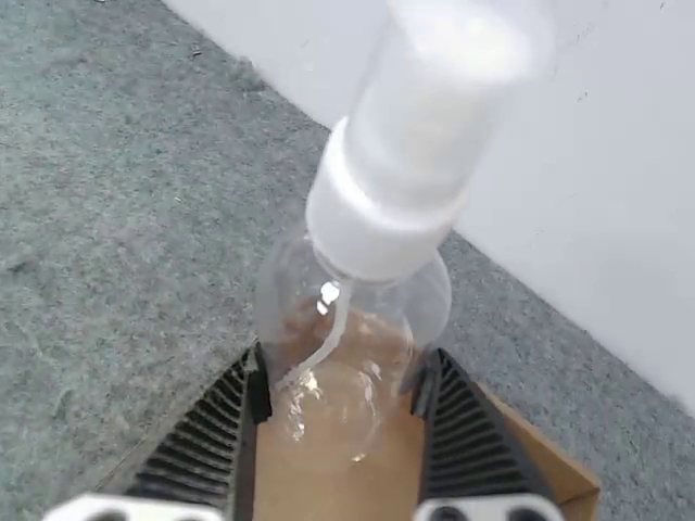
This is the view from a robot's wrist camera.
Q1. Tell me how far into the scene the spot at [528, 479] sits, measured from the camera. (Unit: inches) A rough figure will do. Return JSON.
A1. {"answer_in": 3}

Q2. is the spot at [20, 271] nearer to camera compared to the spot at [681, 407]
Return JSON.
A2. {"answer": true}

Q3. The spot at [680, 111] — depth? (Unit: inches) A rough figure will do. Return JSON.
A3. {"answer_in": 11}

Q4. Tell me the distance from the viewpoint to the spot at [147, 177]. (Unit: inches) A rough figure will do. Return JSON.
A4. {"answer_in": 13}

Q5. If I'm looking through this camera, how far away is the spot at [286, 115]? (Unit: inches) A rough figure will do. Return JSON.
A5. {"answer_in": 16}

